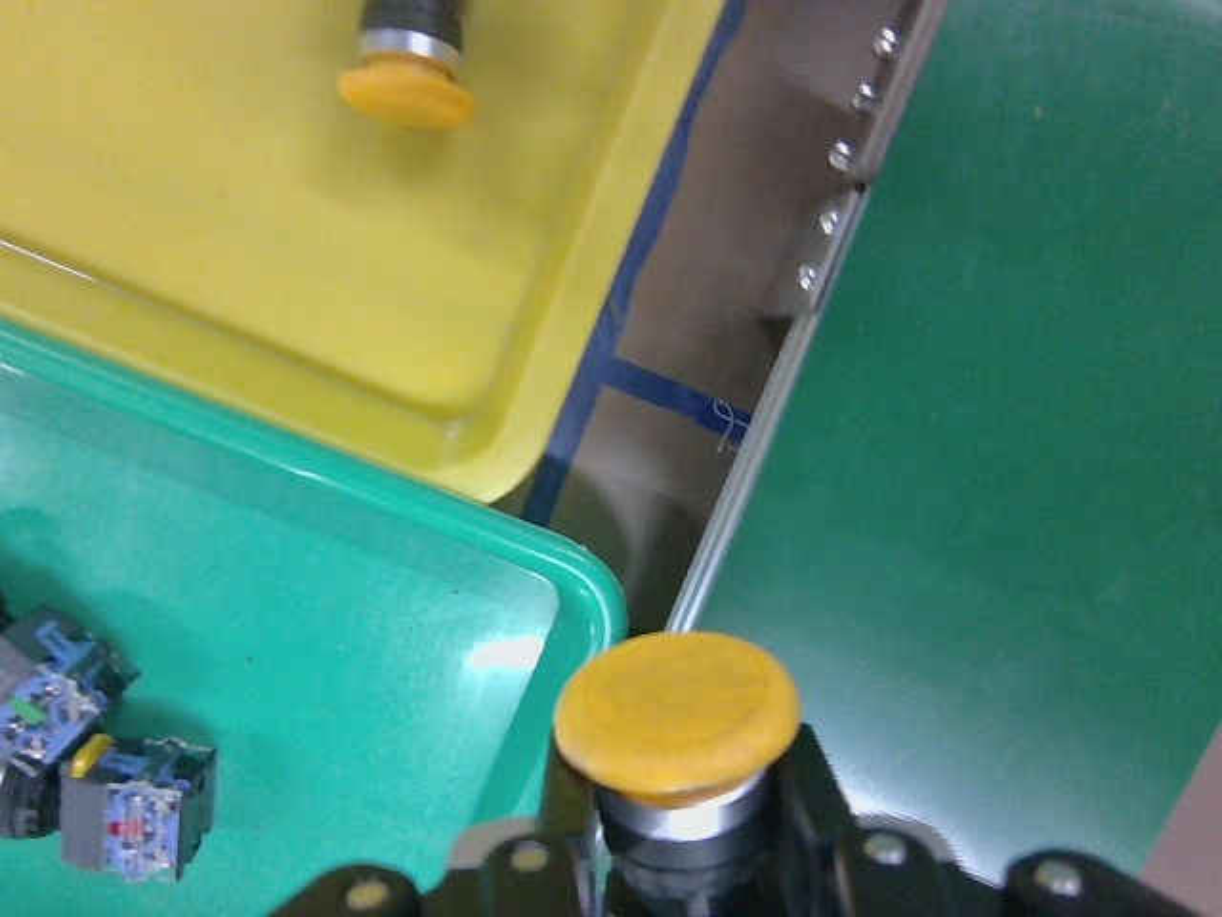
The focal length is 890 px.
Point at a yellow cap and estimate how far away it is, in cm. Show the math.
Location: (673, 717)
Opposite edges: (556, 720), (799, 720)
Apparent size = 799 − 556 = 243 px
Actual size ≈ 3.8 cm
Distance = focal length × actual size / apparent size = 890 × 3.8 / 243 = 13.9 cm
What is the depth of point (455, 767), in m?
0.311
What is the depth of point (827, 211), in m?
0.232
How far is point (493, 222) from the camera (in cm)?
28.3
